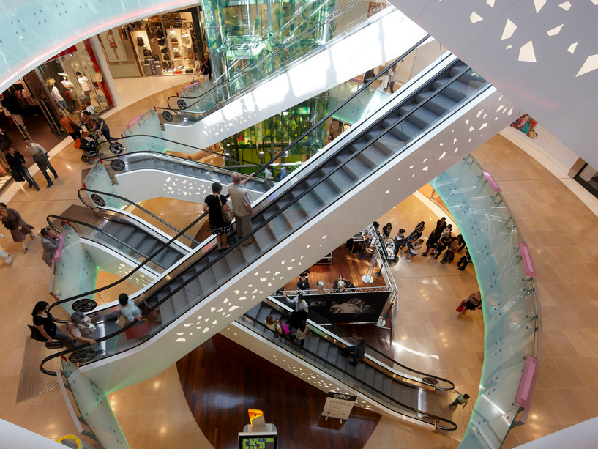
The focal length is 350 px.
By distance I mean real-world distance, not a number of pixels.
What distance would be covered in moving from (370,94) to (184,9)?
1335cm

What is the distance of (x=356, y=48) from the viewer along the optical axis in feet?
33.8

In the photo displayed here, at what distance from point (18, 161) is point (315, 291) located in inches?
381

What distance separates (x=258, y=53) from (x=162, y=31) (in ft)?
32.4

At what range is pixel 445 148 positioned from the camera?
5.83 m

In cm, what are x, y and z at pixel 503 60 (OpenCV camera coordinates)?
(181, -147, 340)

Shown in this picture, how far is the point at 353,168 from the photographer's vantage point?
6.32 m

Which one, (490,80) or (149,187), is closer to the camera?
(490,80)

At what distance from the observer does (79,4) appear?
9565mm

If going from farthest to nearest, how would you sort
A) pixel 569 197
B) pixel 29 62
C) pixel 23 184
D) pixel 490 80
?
pixel 569 197 > pixel 23 184 > pixel 29 62 > pixel 490 80

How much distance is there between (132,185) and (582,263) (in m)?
13.9

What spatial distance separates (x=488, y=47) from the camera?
3400 mm

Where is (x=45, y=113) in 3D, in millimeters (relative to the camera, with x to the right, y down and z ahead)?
(-10314, -4485, 13276)

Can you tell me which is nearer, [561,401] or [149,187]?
[561,401]

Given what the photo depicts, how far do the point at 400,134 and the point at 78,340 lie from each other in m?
6.92

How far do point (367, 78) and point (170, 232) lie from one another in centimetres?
928

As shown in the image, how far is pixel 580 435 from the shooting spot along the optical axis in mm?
4039

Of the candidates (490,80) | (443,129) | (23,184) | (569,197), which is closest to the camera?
(490,80)

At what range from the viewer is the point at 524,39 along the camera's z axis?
3.18m

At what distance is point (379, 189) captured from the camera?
5.79m

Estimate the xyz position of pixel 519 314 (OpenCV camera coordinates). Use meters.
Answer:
(4.15, 1.74, 7.04)

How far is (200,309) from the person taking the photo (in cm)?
620
